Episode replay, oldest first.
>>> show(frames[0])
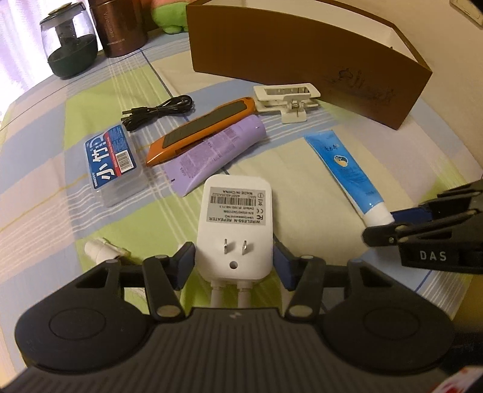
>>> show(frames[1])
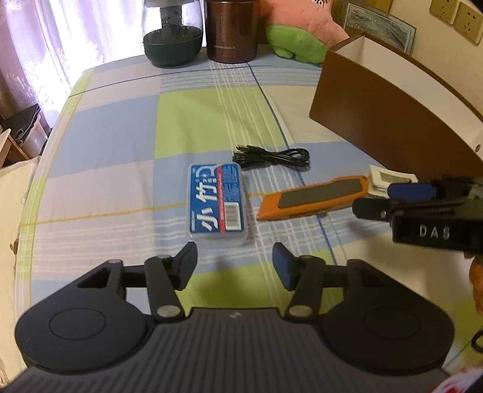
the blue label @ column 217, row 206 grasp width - 51 mm
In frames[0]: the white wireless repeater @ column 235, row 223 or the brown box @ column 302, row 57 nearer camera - the white wireless repeater
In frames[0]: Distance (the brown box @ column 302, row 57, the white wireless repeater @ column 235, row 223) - 230 mm
